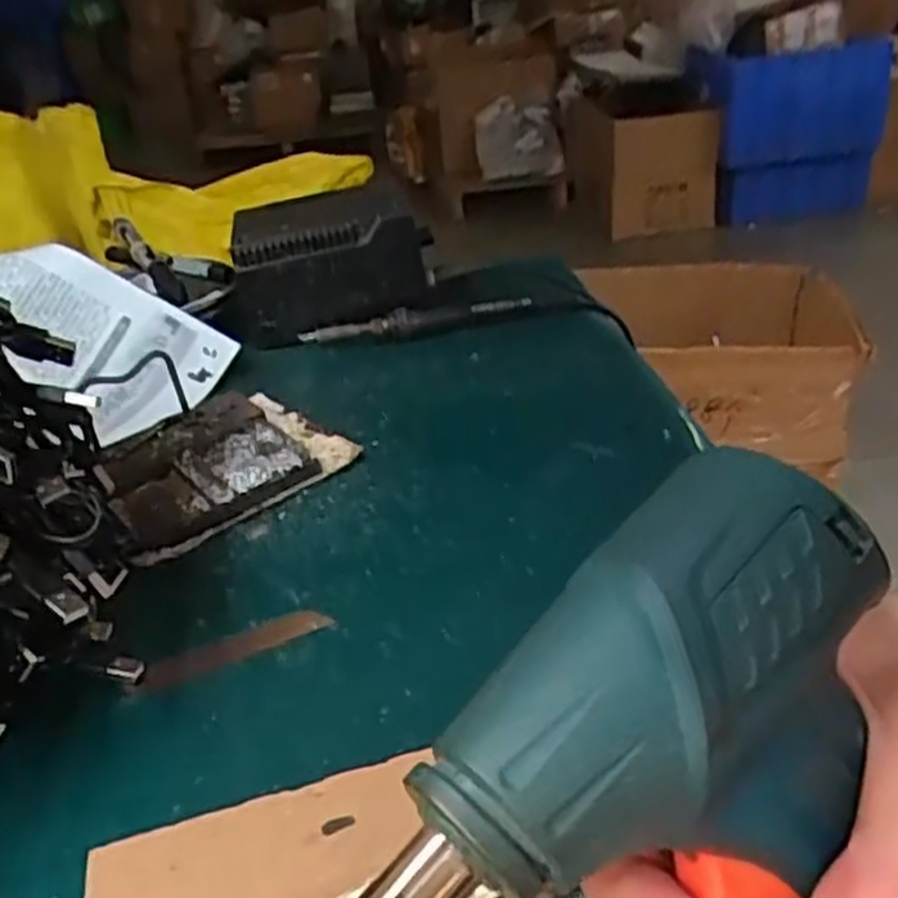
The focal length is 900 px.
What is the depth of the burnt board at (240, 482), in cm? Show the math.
Edge pixels: (130, 560), (356, 443)
True span parallel to the image plane ≈ 15.1 cm
Span in the image = √((356 − 130)² + (560 − 443)²) = 254 px
Distance = focal length × true span ÷ span in the image = 900 × 15.1 ÷ 254 = 53.5 cm
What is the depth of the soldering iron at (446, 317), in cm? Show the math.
Edge pixels: (312, 330), (553, 309)
True span parallel to the image plane ≈ 18.7 cm
Span in the image = √((553 − 312)² + (330 − 309)²) = 242 px
Distance = focal length × true span ÷ span in the image = 900 × 18.7 ÷ 242 = 69.5 cm
